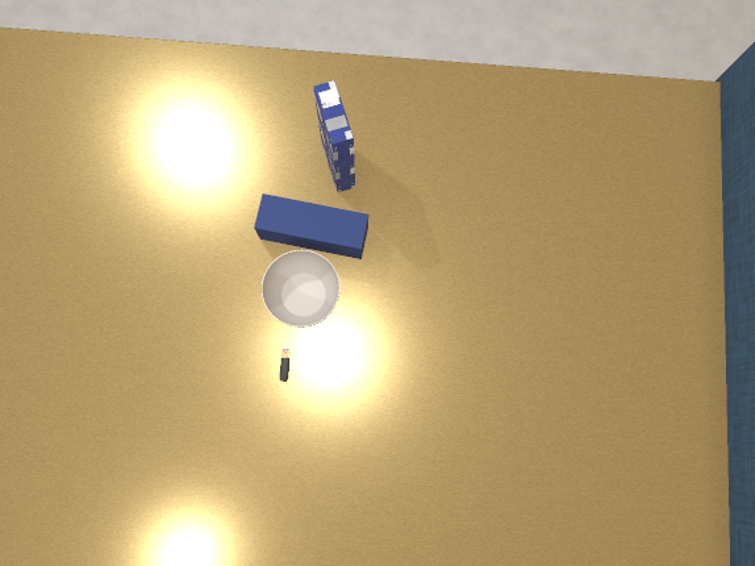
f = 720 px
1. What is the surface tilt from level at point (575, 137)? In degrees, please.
0 degrees
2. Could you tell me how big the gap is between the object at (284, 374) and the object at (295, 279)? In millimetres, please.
42 mm
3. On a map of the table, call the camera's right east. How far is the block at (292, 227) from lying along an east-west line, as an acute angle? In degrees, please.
11 degrees
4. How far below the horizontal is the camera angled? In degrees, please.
78 degrees
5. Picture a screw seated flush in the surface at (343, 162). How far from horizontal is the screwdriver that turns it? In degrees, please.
0 degrees
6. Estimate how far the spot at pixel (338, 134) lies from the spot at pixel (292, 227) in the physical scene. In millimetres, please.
191 mm
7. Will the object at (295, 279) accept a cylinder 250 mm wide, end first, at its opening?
No
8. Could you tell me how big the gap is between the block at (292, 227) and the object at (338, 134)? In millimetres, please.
48 mm
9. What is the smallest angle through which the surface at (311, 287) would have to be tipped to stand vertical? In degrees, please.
90 degrees
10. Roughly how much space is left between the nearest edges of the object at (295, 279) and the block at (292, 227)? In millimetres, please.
17 mm
